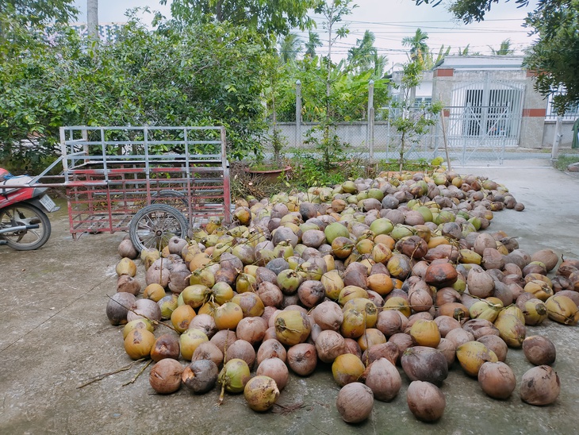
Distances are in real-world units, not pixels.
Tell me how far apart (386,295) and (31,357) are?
2422mm

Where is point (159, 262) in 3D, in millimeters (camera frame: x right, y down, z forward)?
(-1093, 375, 3867)

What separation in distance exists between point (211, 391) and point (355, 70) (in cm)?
2236

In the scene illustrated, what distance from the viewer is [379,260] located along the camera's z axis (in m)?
3.62

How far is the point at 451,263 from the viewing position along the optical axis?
359cm

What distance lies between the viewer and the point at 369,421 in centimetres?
232

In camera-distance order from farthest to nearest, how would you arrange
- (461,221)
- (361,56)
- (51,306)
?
(361,56), (461,221), (51,306)

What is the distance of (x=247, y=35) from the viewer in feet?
25.3

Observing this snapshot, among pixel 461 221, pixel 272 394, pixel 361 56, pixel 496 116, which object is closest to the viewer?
pixel 272 394

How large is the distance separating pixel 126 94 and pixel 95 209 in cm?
224

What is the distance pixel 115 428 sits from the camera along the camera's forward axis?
229 centimetres

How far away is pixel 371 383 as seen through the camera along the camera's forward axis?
2410 millimetres

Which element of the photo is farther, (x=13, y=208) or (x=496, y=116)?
(x=496, y=116)

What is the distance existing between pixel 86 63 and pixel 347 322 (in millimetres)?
6830

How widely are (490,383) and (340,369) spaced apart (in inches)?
31.1

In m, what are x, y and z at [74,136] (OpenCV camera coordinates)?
(-3.75, -1.42, 8.04)

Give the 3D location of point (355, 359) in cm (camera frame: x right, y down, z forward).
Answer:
(36, 78, 254)

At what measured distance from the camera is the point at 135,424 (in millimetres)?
2322

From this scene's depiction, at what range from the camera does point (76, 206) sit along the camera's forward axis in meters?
7.72

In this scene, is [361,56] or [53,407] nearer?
[53,407]

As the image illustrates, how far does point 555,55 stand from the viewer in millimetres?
4508

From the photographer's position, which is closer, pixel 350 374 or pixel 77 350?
pixel 350 374

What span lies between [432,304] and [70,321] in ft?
8.73
